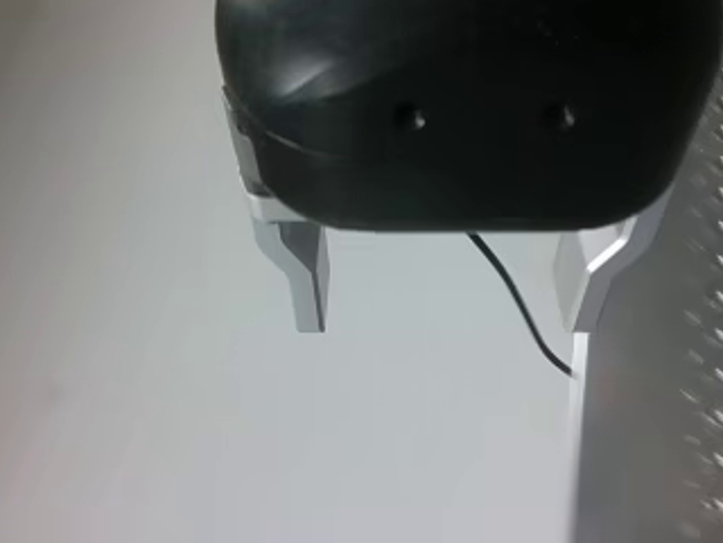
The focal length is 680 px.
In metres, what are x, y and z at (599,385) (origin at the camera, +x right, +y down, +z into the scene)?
(0.118, 0.056, 0.333)

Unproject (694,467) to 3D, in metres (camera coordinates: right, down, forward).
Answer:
(0.153, 0.090, 0.307)

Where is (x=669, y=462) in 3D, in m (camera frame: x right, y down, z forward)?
(0.143, 0.088, 0.310)

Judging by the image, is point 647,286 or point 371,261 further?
point 371,261

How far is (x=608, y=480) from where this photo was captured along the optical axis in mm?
314

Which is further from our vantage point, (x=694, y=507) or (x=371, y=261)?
(x=371, y=261)

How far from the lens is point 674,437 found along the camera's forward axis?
1.031 feet

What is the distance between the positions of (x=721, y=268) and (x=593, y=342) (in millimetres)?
76

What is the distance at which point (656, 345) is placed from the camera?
335mm

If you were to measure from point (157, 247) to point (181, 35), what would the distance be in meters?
0.19

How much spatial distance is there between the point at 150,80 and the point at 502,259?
320 mm

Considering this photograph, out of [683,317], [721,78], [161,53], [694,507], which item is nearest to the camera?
[694,507]

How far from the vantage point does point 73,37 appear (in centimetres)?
59.8

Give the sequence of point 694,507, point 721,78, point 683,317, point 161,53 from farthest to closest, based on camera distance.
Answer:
point 161,53 → point 721,78 → point 683,317 → point 694,507

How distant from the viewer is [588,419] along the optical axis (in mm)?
328

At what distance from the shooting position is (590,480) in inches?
12.43

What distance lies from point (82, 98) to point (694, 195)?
457 mm

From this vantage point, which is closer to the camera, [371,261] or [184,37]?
[371,261]

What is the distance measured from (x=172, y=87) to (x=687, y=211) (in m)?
0.38

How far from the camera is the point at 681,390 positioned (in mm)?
323

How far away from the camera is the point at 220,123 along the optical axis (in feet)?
1.68

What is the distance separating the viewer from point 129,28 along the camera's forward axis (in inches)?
23.07

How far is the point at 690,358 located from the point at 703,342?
1.1cm
